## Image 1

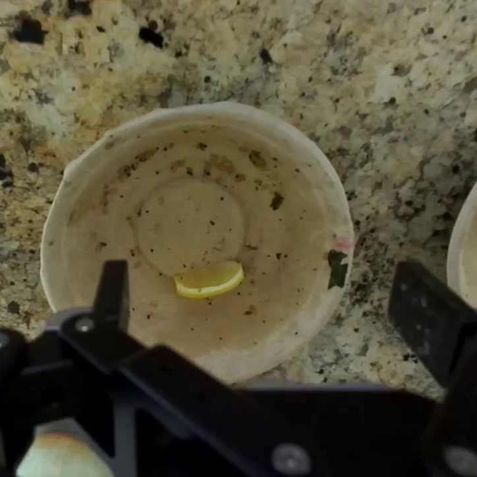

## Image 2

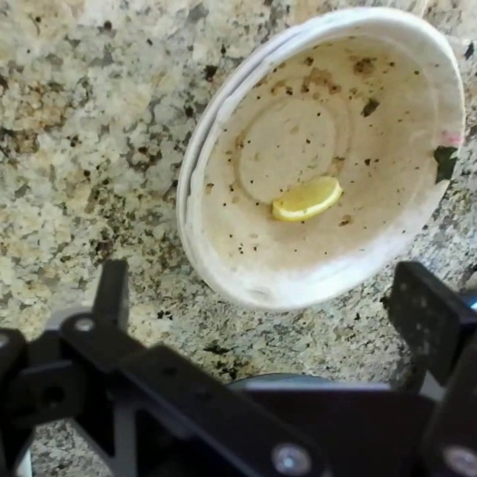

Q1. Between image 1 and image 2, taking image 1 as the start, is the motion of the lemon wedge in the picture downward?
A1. no

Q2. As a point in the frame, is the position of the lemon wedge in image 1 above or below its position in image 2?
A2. below

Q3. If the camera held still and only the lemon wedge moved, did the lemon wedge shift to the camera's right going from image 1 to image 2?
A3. yes

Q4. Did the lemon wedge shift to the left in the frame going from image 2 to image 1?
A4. yes

